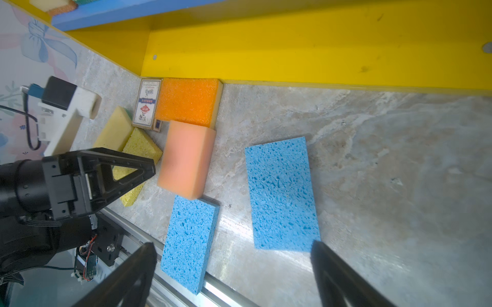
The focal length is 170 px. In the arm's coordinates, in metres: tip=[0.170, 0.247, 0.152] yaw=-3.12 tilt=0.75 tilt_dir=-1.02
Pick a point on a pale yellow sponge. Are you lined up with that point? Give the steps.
Pale yellow sponge: at (141, 146)
Where the gripper would land if lowered straight down: (275, 214)
Offset right in the picture ≈ -0.239 m
Offset up in the picture ≈ 0.098 m
Picture right, in the arm's axes = (cos(yaw), sin(yaw)) = (cos(-3.12), sin(-3.12)) = (-1.000, -0.022)
Picture up, in the arm's axes = (-sin(yaw), cos(yaw)) = (0.022, -1.000)
Move = offset right × picture right + offset up × picture up = -0.239 × (-1.000, -0.022) + 0.098 × (0.022, -1.000) = (0.241, -0.093) m
New position = tip + move = (0.170, 0.247) + (0.241, -0.093) = (0.411, 0.154) m
Length of the move = √(0.241² + (-0.093)²) = 0.258 m
Lined up (within 0.02 m)? 0.258 ≥ 0.02, so no
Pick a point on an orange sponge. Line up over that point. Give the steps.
Orange sponge: at (190, 141)
Where the gripper would land if lowered straight down: (275, 214)
Offset right in the picture ≈ -0.118 m
Offset up in the picture ≈ 0.093 m
Picture right, in the arm's axes = (cos(yaw), sin(yaw)) = (cos(-3.12), sin(-3.12)) = (-1.000, -0.022)
Picture up, in the arm's axes = (-sin(yaw), cos(yaw)) = (0.022, -1.000)
Move = offset right × picture right + offset up × picture up = -0.118 × (-1.000, -0.022) + 0.093 × (0.022, -1.000) = (0.120, -0.090) m
New position = tip + move = (0.170, 0.247) + (0.120, -0.090) = (0.290, 0.157) m
Length of the move = √(0.120² + (-0.090)²) = 0.150 m
Lined up to begin with (within 0.02 m)? 0.150 ≥ 0.02, so no
